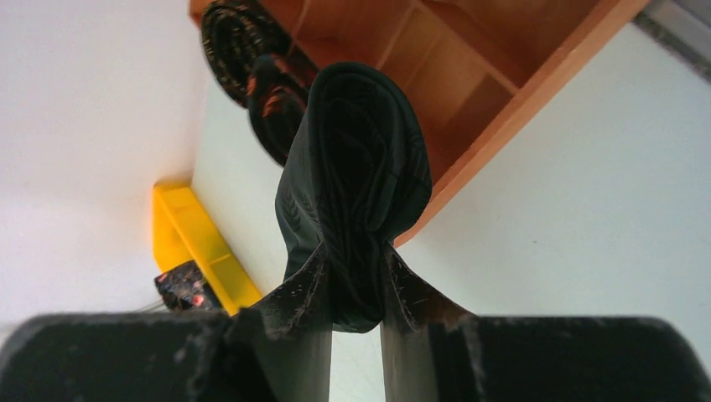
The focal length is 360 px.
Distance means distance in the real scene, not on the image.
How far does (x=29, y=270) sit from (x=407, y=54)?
0.71 m

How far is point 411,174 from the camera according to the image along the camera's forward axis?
132 mm

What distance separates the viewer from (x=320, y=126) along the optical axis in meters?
0.13

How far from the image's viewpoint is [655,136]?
19.2 cm

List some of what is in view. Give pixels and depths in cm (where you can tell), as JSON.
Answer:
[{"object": "rolled ties", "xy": [243, 46]}, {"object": "wooden tray", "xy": [511, 105], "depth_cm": 19.1}, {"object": "loose ties", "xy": [184, 288]}, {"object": "yellow bin", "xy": [197, 239], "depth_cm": 61.4}, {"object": "dark green roll", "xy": [352, 185], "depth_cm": 13.1}]

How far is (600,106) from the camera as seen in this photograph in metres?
0.20

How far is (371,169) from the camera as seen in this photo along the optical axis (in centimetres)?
13.3

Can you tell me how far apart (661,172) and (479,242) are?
0.12 m

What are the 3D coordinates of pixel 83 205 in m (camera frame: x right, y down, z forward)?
(-0.433, 0.007, 0.562)

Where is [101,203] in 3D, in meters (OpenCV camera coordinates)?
(-0.420, 0.003, 0.582)

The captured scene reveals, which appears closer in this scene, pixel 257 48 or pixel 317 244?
pixel 317 244

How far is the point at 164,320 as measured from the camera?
3.4cm

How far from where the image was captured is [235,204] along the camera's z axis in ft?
1.86

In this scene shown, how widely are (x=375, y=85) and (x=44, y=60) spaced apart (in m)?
0.41

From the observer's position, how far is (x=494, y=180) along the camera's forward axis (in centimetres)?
26.2

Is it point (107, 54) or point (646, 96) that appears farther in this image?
point (107, 54)

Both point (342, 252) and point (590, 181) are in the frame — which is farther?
point (590, 181)

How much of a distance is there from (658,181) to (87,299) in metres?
1.00
